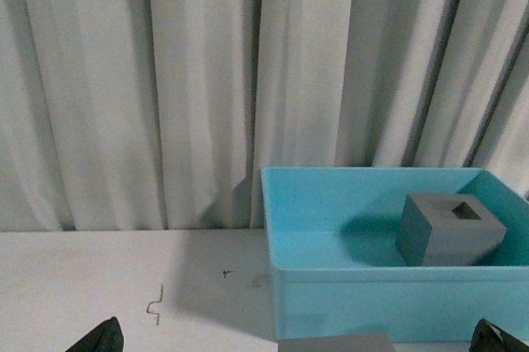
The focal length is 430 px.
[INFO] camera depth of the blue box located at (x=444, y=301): 410 mm
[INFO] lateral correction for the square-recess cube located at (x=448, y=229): right
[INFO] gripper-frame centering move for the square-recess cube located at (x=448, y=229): right: 217 mm and down: 168 mm
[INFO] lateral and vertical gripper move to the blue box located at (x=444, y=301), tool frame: right: 179 mm and down: 193 mm
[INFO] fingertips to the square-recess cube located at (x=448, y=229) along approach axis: 342 mm
